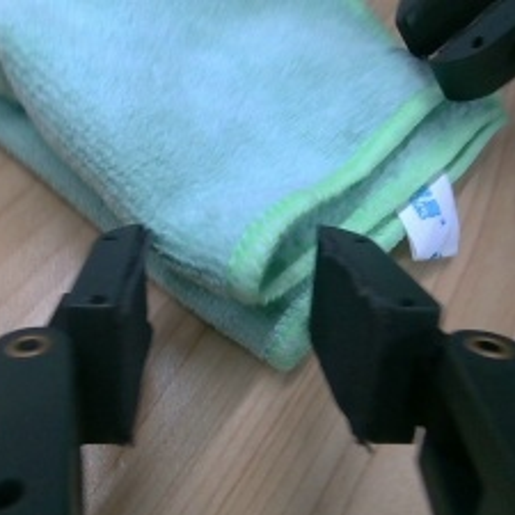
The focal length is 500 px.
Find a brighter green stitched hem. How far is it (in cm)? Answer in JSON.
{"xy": [262, 239], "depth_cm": 9.4}
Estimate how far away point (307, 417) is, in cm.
11.7
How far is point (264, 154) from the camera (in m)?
0.113
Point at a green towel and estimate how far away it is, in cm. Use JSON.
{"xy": [230, 122], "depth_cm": 11.8}
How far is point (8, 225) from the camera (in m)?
0.133
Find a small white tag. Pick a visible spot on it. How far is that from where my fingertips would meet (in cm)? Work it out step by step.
Where the fingertips would meet: at (243, 283), depth ≈ 11.2 cm
Small white tag: at (429, 216), depth ≈ 12.5 cm
Ahead = object depth - fingertip depth = 12.5 - 11.2 = 1.3 cm
Right of the fingertips ≈ 4.8 cm
Down from the fingertips ≈ -1.7 cm
Total distance = √(ahead² + right² + down²) = √(1.3² + 4.8² + (-1.7)²) = 5.3 cm
